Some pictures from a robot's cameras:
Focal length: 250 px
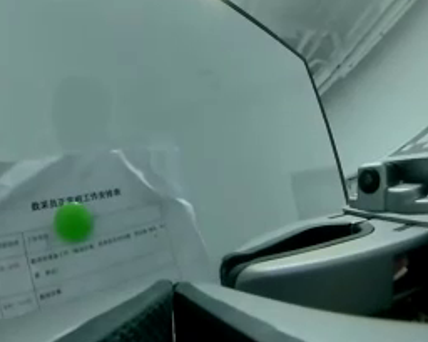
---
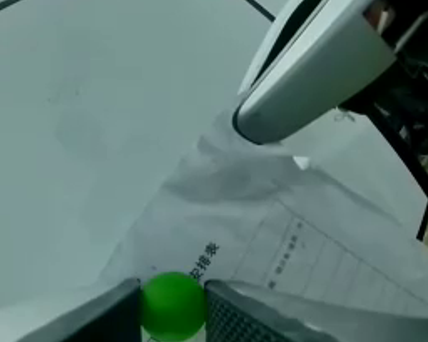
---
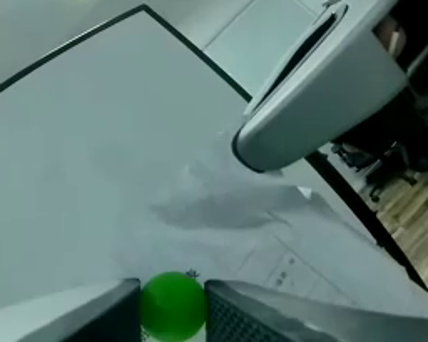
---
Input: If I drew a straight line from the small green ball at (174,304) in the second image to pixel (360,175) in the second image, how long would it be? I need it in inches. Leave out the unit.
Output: 17.5
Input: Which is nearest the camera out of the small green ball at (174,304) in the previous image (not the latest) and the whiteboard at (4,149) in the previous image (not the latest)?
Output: small green ball
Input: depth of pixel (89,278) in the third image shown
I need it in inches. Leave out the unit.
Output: 15.2
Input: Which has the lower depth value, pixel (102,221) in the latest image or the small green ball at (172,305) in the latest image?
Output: small green ball at (172,305) in the latest image
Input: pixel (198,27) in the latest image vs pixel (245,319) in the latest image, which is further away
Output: pixel (198,27) in the latest image
